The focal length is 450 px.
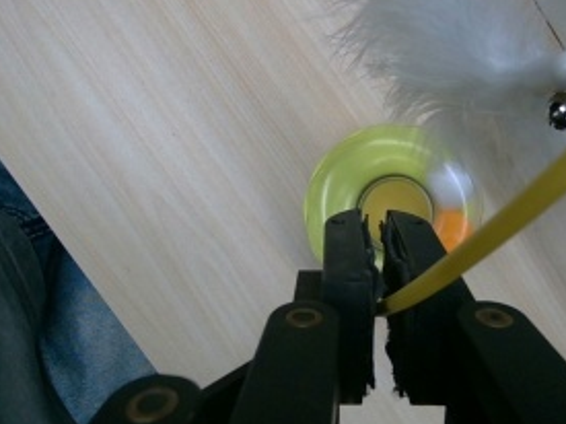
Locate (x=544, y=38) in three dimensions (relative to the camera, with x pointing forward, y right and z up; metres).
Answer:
(0.241, 0.150, 0.100)

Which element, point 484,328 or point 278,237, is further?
point 278,237

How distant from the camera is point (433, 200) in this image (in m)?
0.209

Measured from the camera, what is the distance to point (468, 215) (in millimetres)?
210

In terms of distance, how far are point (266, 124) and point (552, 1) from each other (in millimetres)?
170

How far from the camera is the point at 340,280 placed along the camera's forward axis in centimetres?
8.1

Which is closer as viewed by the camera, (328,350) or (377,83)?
(328,350)

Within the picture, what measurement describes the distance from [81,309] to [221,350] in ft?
0.395

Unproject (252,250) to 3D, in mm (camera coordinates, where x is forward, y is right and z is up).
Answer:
(273, -18, -23)

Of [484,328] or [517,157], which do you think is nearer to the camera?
[484,328]

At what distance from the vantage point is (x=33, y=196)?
290mm

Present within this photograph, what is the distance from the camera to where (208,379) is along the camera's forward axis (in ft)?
0.923

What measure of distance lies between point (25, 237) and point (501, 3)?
1.107ft

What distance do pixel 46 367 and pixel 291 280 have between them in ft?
0.627

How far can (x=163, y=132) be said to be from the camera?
0.904ft

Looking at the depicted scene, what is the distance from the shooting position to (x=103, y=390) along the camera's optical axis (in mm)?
333

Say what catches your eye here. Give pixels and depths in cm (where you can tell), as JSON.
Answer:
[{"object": "orange ball", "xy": [455, 225], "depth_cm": 20.8}, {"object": "round yellow-green disc", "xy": [342, 180]}, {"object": "white feather", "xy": [445, 44]}]

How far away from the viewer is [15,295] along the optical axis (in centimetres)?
31.0
